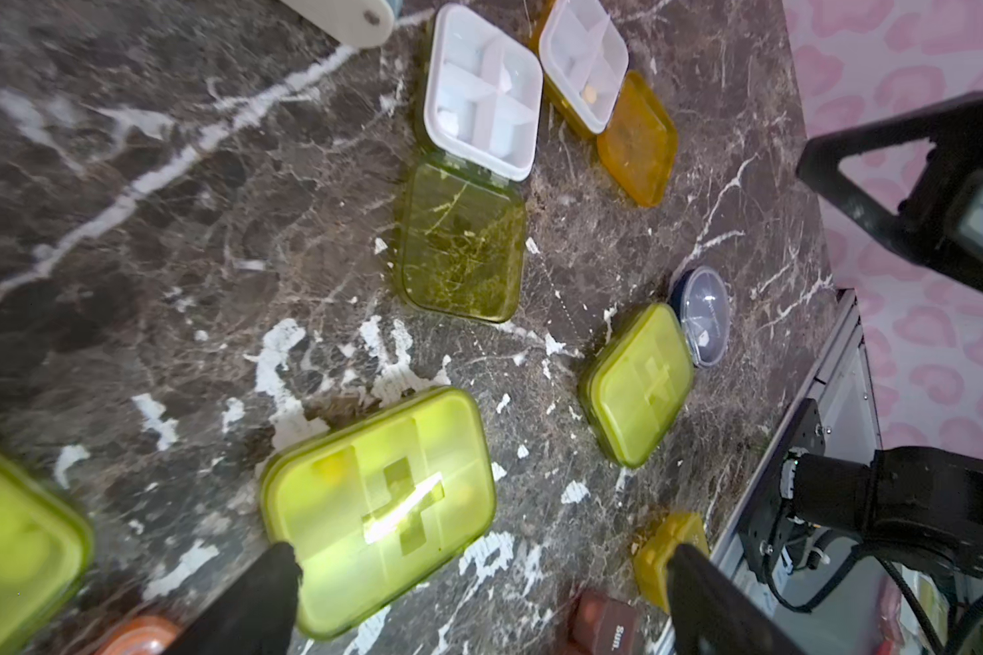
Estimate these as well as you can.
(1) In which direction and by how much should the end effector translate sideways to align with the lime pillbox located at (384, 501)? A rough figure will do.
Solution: Roughly 4 cm left for the lime pillbox located at (384, 501).
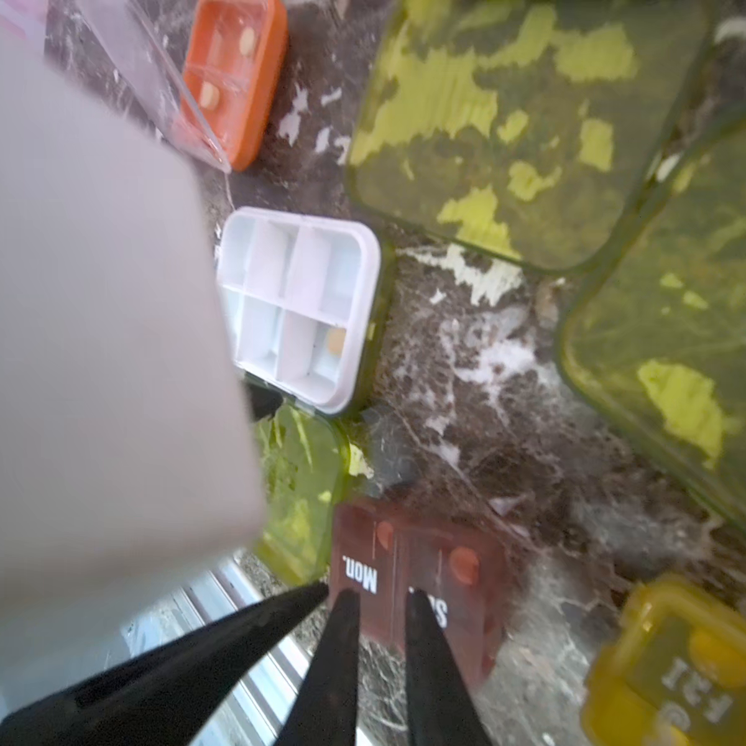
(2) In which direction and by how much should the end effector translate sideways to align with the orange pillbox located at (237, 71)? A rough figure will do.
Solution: Roughly 7 cm left for the orange pillbox located at (237, 71).
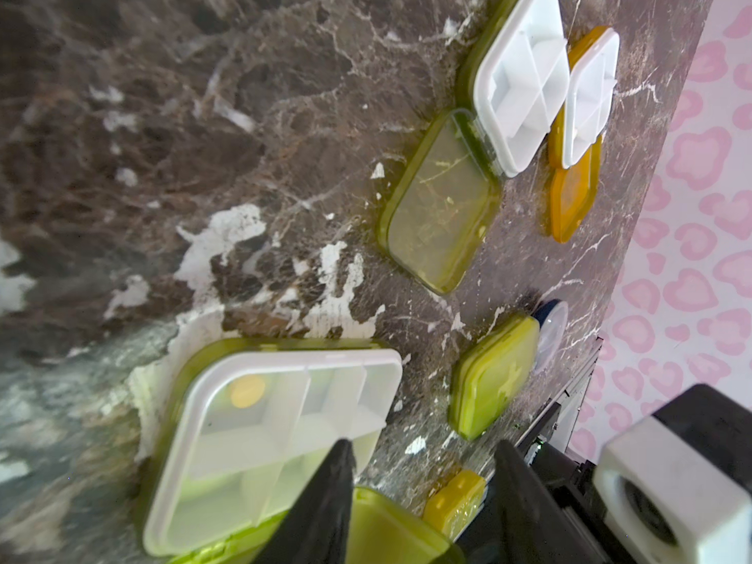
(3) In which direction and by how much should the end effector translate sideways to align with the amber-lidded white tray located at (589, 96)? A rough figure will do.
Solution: Roughly 11 cm right for the amber-lidded white tray located at (589, 96).
